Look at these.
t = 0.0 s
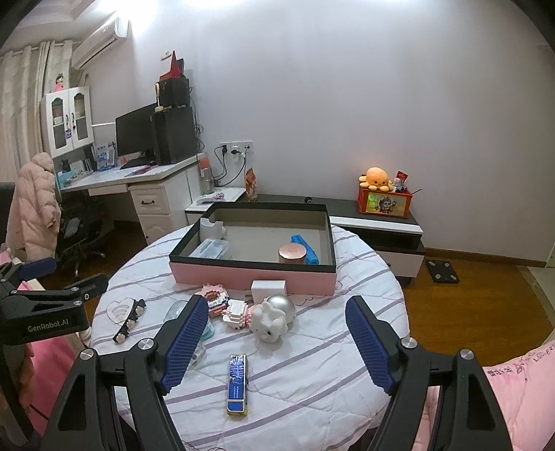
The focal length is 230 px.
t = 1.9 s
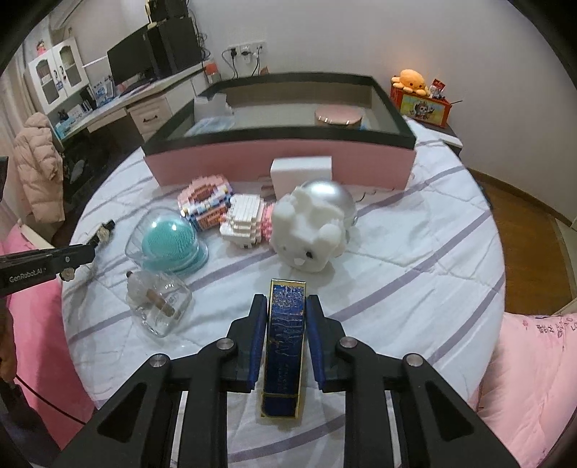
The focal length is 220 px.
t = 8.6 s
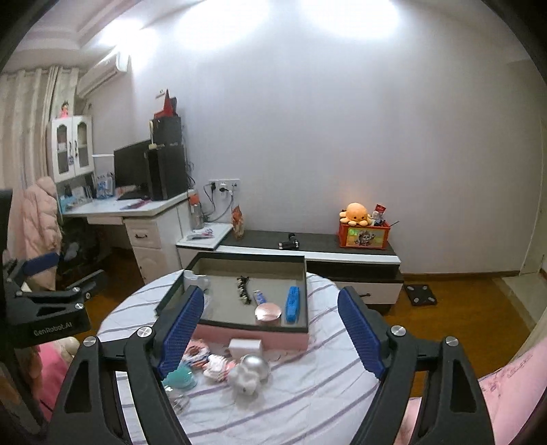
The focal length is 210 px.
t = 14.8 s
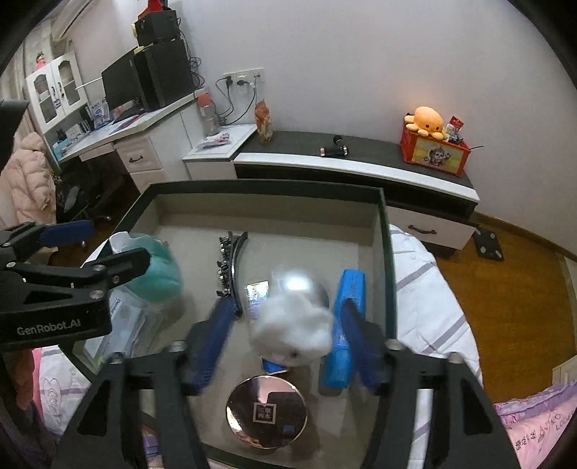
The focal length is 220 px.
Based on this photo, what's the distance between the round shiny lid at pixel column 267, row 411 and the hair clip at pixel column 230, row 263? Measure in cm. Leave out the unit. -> 14.1
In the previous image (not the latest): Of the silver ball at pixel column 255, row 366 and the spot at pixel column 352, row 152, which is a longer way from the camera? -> spot at pixel column 352, row 152
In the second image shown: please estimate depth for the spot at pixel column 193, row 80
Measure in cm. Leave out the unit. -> 93.4
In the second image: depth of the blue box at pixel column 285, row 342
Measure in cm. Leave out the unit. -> 10.8
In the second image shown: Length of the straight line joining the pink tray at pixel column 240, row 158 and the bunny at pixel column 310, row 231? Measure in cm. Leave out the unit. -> 11.7
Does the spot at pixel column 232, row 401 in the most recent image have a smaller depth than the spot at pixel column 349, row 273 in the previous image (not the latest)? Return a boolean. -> True
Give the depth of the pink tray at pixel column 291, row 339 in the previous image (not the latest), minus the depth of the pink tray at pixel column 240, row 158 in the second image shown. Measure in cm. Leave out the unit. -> 11.6
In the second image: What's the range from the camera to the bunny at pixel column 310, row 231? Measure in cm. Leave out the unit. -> 12.6
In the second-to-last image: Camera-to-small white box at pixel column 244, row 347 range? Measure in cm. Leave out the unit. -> 29.5
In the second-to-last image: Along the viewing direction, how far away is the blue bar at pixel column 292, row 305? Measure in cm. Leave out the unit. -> 40.8
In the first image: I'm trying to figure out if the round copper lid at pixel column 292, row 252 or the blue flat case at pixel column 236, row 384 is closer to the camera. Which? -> blue flat case
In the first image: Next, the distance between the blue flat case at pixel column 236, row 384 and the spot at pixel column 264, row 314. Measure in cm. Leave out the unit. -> 9.5
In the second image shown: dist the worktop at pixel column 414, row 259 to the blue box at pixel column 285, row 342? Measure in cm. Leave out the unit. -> 11.4
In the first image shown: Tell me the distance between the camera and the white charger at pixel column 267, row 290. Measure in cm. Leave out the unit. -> 31.7
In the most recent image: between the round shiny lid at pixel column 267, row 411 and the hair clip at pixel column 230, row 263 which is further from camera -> hair clip
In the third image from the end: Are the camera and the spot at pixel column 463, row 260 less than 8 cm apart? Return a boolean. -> False
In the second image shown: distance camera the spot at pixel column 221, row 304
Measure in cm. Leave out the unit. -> 14.8
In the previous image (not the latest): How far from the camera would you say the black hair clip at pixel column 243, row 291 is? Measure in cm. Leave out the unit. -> 45.8
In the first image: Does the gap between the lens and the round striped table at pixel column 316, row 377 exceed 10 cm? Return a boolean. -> True
